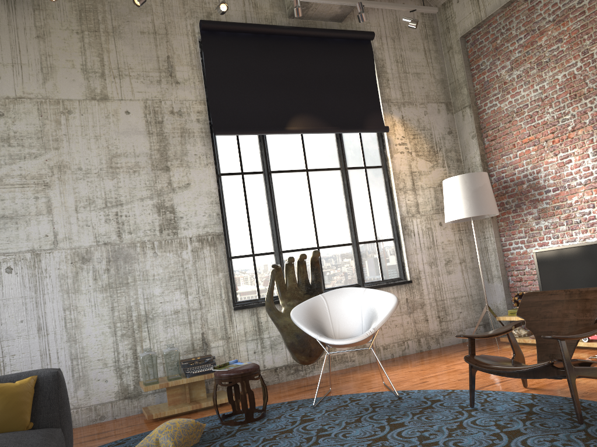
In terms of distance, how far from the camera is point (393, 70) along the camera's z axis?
24.4ft

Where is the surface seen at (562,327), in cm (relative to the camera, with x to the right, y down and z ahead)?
(205, 68, 401)

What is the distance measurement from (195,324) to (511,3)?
5.70 meters

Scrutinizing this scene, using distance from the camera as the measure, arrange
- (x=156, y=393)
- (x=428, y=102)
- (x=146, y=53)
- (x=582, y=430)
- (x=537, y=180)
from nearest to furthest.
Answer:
(x=582, y=430), (x=156, y=393), (x=146, y=53), (x=537, y=180), (x=428, y=102)

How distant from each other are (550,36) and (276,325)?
4767 millimetres

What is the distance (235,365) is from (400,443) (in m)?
1.83

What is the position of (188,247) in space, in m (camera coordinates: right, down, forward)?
(-1.28, 0.09, 5.99)

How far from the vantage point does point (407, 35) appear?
7633 millimetres

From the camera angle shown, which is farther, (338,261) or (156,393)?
(338,261)

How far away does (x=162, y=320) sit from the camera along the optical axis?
577cm

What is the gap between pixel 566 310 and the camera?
13.3 ft

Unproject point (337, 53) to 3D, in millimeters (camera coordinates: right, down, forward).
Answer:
(538, -2560, 7066)

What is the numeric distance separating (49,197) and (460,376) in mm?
4658

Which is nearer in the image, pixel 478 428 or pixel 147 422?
pixel 478 428

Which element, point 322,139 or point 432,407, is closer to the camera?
point 432,407

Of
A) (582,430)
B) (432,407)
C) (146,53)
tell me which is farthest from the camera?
(146,53)

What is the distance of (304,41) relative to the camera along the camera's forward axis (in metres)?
6.91

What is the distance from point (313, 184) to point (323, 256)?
96 centimetres

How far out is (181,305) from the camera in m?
5.87

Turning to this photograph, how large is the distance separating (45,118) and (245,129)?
2.21m

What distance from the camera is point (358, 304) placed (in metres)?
5.28

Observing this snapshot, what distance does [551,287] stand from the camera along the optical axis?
616 cm

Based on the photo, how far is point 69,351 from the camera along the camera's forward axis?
5.37m
